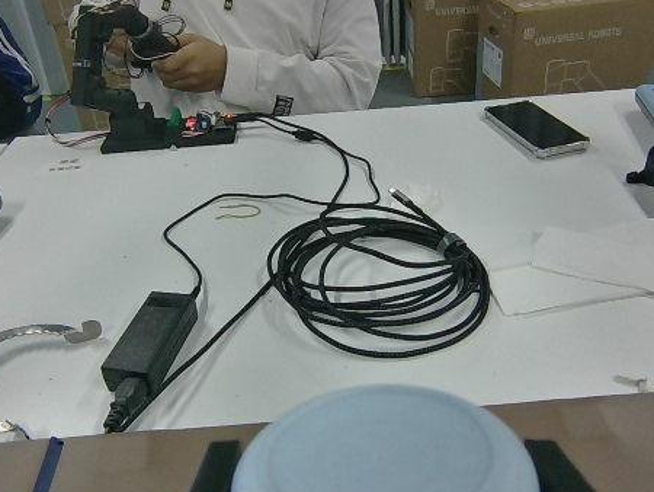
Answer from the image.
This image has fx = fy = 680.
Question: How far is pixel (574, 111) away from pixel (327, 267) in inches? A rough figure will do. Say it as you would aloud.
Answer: twenty inches

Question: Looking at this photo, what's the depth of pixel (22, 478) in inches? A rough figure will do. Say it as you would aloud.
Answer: seventeen inches

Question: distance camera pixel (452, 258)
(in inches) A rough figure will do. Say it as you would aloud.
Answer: twenty-eight inches

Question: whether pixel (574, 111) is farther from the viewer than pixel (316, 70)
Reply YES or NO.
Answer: NO

